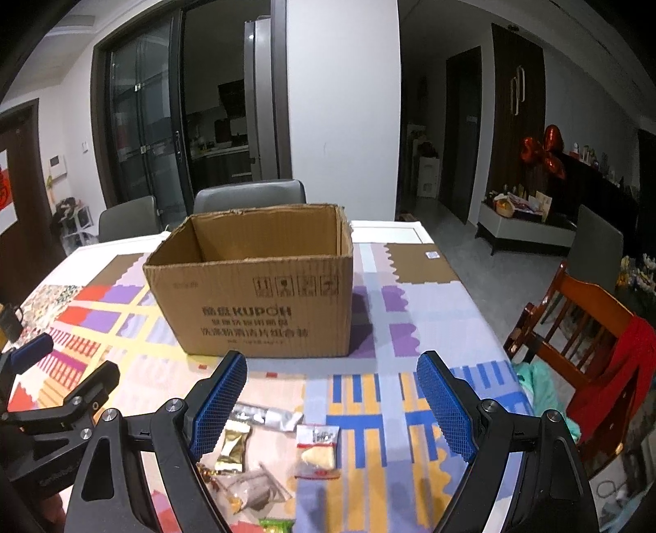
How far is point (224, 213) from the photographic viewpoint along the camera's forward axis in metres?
0.334

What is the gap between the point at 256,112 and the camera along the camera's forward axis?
4.156 feet

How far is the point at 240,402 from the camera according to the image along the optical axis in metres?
0.243

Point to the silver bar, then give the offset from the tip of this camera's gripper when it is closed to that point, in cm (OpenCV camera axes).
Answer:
(265, 416), offset (-7.0, 10.2, 10.1)

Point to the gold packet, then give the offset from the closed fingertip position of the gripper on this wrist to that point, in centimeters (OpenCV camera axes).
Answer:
[234, 449], offset (-9.9, 13.2, 7.2)

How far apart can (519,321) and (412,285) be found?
0.943 feet

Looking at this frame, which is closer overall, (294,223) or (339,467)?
(339,467)

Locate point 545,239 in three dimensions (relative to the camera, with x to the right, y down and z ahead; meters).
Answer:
(2.078, -0.420, 1.791)

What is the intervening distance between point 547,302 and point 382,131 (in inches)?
45.23

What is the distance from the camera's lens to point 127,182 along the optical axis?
1.353 m

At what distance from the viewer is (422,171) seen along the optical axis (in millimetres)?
3063

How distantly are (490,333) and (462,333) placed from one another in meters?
0.049

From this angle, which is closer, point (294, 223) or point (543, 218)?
point (294, 223)

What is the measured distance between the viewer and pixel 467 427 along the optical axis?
65mm

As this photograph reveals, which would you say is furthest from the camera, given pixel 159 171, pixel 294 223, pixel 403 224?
pixel 159 171

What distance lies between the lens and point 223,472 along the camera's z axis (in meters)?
0.181

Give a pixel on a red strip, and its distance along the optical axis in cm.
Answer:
(318, 451), 20.6 cm

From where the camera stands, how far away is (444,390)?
0.085m

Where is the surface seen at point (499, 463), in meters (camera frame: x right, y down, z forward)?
(0.047, 0.050, 0.045)

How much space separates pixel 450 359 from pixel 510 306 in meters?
1.555

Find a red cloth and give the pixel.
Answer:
[630, 369]
